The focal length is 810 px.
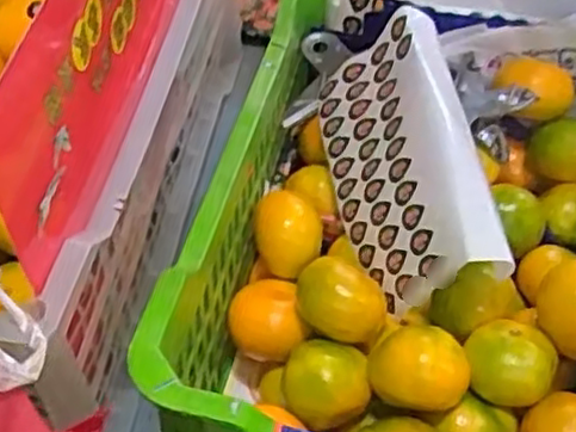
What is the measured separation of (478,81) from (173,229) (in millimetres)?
300

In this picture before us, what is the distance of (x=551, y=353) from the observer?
20.97 inches

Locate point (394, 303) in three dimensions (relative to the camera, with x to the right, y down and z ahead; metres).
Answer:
(0.077, 0.063, 0.577)

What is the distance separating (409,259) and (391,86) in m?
0.15

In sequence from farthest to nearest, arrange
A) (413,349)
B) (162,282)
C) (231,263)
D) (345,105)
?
(345,105)
(231,263)
(413,349)
(162,282)

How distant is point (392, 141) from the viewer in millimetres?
596

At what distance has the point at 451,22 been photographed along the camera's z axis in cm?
72.3

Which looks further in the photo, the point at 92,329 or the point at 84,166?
the point at 92,329

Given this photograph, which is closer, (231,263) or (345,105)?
(231,263)

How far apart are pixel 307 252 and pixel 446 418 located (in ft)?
0.52

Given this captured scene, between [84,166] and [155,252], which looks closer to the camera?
[84,166]

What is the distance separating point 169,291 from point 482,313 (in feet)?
0.80

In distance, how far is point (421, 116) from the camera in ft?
1.92

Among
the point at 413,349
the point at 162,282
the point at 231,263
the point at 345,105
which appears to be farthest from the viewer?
the point at 345,105

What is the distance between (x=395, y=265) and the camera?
1.875ft

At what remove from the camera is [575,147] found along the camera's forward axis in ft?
2.20

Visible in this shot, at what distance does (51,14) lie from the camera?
0.74m

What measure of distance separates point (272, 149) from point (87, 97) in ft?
0.72

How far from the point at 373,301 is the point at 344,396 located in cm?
6.9

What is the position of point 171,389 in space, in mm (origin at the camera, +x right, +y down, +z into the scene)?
(-60, 89, 412)

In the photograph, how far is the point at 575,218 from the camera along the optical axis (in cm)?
65.7

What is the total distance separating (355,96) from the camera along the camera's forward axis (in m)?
0.66

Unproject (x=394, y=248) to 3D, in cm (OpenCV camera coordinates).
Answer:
(7.6, 2.3, 57.1)
